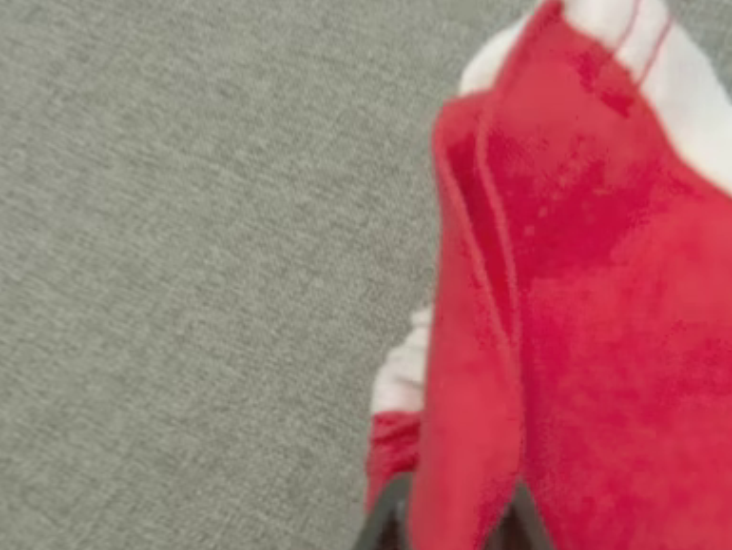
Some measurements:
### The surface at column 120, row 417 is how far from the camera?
6.7 inches.

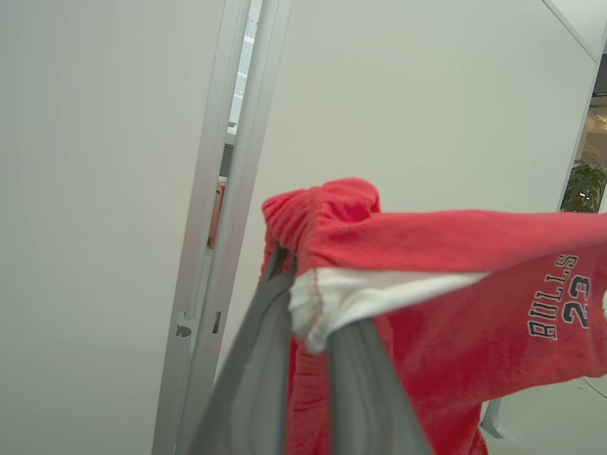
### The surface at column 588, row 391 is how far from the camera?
59.8 inches.

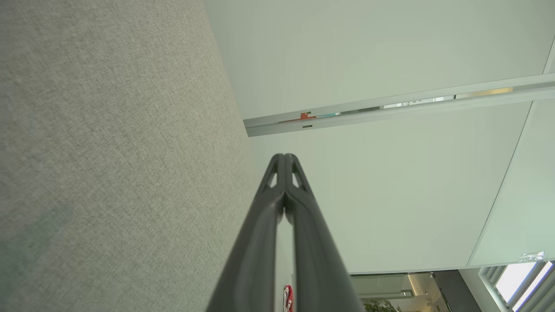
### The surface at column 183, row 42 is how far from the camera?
10.1 inches.

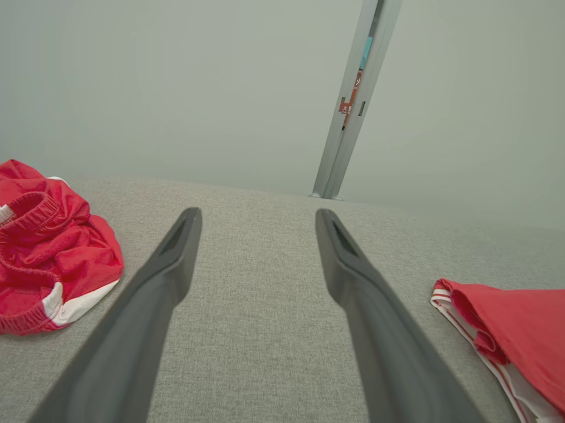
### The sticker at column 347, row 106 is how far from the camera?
28.1 inches.

